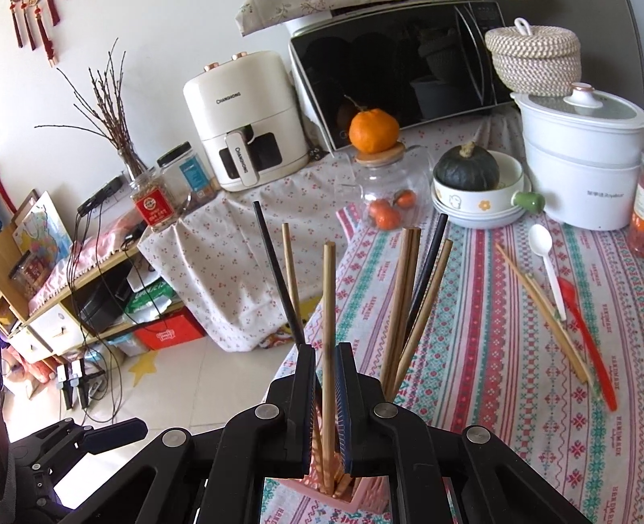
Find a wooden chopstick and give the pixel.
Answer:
(329, 302)

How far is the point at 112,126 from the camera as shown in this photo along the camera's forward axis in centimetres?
65.2

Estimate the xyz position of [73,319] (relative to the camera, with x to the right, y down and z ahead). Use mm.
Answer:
(-901, 173, 782)

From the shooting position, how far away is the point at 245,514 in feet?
0.140

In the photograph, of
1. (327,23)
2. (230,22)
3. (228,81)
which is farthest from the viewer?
(230,22)

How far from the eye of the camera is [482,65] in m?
0.443

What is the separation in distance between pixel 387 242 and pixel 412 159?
0.495 ft

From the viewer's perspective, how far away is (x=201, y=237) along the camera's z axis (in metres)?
0.678

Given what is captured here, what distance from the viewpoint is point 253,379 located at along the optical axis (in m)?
0.766

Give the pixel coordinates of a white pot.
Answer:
(580, 169)

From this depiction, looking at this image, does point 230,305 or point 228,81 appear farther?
point 230,305

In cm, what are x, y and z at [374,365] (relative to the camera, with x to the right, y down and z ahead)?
(5.7, 10.7, 32.3)

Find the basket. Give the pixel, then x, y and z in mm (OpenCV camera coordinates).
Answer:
[362,500], at (24, 139, 141)

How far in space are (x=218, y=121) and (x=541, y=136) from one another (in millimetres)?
594

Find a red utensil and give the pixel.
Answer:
[593,350]

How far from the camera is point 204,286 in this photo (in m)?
0.703

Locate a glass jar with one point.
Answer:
(382, 190)

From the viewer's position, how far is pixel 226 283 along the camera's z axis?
2.369ft

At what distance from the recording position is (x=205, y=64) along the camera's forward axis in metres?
0.652

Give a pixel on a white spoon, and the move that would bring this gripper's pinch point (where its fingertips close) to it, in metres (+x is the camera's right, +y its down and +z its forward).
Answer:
(545,258), offset (0.291, -0.053, 0.182)

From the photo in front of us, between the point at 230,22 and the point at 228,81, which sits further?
the point at 230,22

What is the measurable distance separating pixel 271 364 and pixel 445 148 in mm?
706

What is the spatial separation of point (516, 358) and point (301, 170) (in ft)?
1.812
